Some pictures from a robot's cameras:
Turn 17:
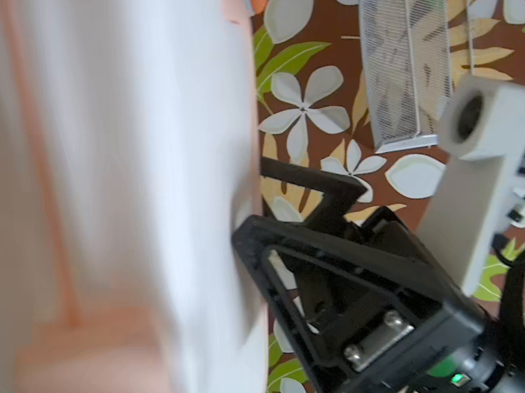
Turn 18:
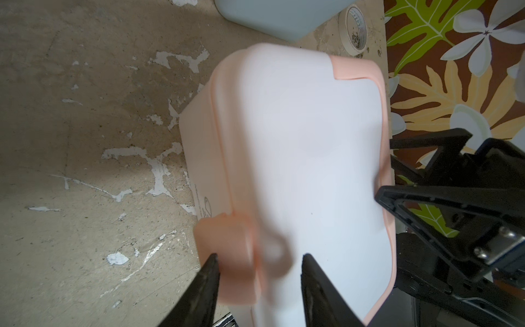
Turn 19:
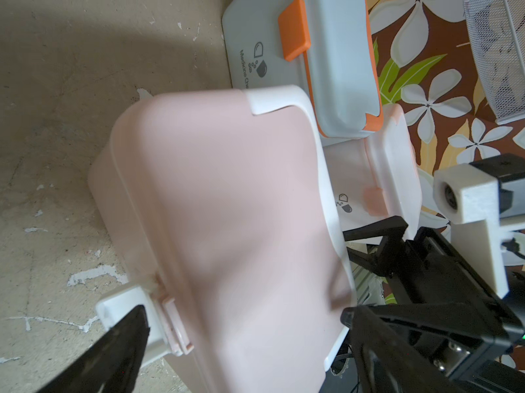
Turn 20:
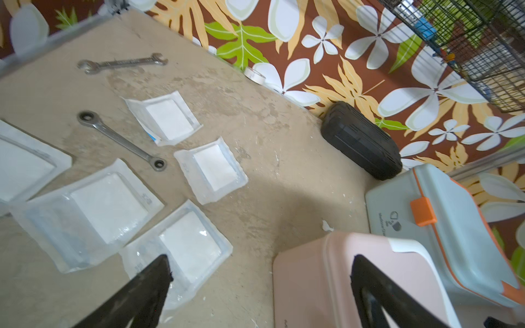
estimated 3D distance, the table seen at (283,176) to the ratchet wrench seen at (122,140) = 29.2 centimeters
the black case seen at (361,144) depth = 49.7 centimeters
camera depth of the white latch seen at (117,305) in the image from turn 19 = 10.4 centimeters
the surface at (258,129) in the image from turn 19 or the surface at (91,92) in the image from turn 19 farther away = the surface at (91,92) in the image from turn 19
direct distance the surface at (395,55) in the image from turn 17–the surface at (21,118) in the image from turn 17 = 70.8 centimeters
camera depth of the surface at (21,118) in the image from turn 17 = 7.1 centimeters
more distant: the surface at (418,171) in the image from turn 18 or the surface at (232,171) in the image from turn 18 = the surface at (418,171) in the image from turn 18
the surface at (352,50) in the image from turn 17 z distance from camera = 71.9 centimeters
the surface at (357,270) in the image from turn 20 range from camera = 9.1 centimeters
